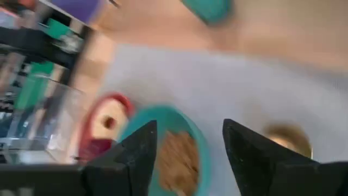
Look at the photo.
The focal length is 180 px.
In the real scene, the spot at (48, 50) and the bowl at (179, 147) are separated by 53 cm, point to point.
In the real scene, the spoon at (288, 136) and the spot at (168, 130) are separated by 16 cm, point to point.
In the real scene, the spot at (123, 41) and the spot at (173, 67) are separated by 22 cm, point to point.
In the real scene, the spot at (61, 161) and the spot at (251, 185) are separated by 58 cm, point to point.
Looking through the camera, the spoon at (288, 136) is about 19 cm away.
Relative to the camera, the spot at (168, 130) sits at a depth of 28 cm.
